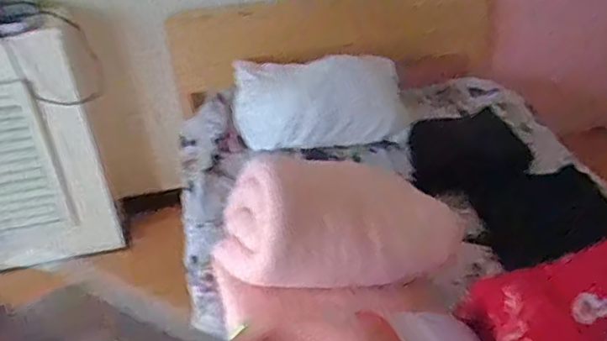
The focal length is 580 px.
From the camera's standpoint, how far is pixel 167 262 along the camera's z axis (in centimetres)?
221.4

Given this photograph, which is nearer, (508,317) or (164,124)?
(508,317)

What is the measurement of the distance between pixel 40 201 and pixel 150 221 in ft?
1.338

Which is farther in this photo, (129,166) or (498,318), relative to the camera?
(129,166)

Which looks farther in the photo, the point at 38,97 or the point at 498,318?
the point at 38,97

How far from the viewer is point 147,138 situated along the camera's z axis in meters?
2.154

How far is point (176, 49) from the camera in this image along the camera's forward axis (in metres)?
2.001

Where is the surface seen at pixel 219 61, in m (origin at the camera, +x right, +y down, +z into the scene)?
(-0.297, -0.382, 2.040)

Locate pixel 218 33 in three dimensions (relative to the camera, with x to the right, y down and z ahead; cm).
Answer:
(-29.5, -47.4, 200.6)

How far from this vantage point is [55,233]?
204.6 centimetres

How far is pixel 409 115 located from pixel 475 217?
0.516 meters

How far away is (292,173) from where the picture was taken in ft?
3.454

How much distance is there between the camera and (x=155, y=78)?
81.02 inches

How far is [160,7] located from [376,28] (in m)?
0.845

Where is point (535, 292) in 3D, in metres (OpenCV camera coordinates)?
(0.441, 0.232, 1.102)

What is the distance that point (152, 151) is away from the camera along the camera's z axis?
216.9 cm

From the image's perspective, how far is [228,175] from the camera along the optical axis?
5.957 ft

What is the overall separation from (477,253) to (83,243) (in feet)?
4.535

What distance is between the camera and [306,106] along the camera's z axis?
6.008 ft

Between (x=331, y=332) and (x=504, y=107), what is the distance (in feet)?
6.562

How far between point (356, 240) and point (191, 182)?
0.846m

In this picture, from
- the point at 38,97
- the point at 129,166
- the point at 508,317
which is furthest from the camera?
the point at 129,166

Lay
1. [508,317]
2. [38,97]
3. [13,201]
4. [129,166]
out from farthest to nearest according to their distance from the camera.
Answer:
[129,166], [13,201], [38,97], [508,317]
